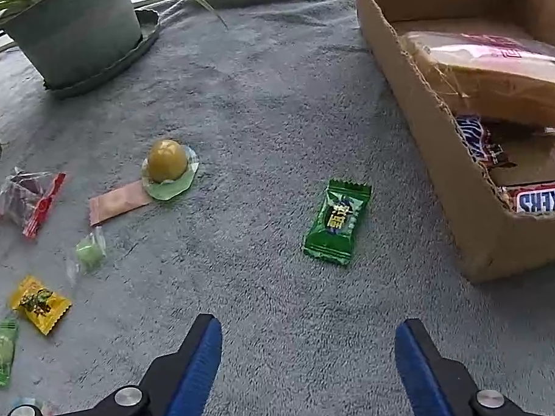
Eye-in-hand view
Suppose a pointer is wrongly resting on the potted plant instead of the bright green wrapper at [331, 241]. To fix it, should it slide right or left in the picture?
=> right
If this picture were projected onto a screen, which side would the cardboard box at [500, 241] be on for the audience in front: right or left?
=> right
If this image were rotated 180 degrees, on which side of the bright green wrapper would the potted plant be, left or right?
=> right
